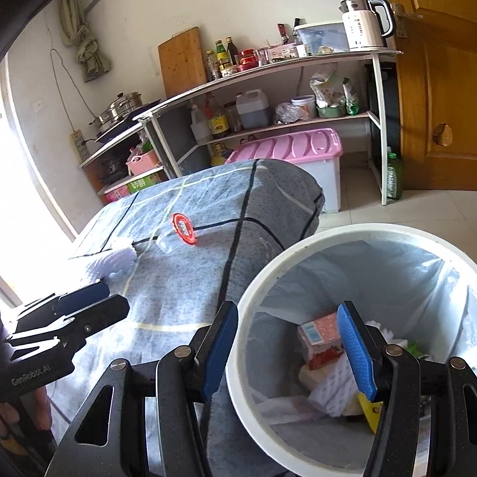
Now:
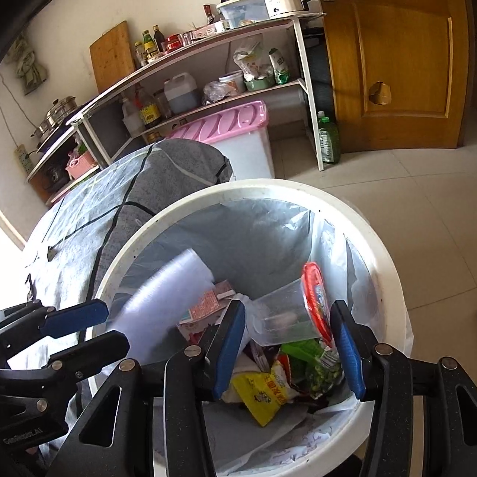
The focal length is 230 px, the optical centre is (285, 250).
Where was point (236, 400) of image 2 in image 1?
[353, 413]
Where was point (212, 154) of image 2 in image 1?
[310, 181]
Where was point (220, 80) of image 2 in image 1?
[293, 102]
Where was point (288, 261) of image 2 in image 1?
[408, 295]
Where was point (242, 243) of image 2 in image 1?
[372, 277]
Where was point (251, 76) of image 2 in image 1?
[324, 103]
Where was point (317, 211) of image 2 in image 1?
[448, 261]
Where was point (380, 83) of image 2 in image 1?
[443, 125]
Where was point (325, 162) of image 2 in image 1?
[388, 197]
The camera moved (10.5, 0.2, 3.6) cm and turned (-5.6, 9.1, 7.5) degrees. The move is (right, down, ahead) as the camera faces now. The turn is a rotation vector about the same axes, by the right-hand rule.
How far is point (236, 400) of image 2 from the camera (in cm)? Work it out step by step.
Same point in image 1: (353, 413)
Lens distortion: too large to triangulate
Estimated depth ≈ 17.8 cm
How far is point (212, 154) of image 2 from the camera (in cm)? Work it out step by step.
Same point in image 1: (310, 181)
Lens distortion: too large to triangulate
Estimated depth ≈ 42.3 cm
